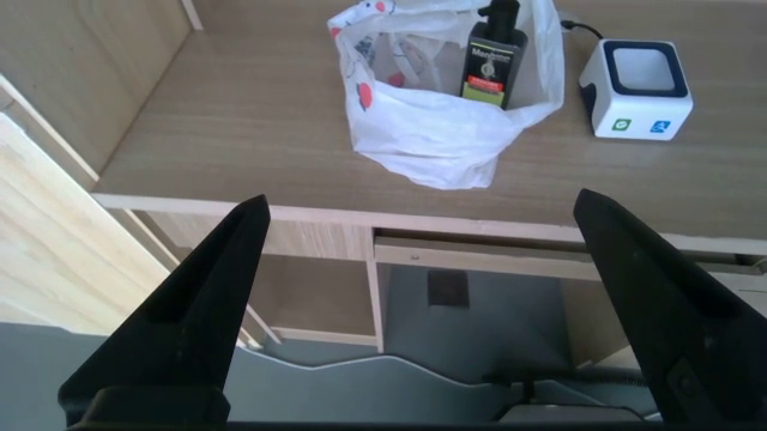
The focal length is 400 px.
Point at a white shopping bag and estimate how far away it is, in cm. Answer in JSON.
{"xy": [418, 137], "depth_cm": 39.3}
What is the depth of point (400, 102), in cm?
37.5
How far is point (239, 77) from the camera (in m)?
0.539
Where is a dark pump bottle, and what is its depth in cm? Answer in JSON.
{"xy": [490, 66], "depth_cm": 44.3}
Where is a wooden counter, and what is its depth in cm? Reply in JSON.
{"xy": [240, 156], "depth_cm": 46.0}
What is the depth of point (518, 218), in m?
0.411
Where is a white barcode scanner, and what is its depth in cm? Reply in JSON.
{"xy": [634, 83], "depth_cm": 44.7}
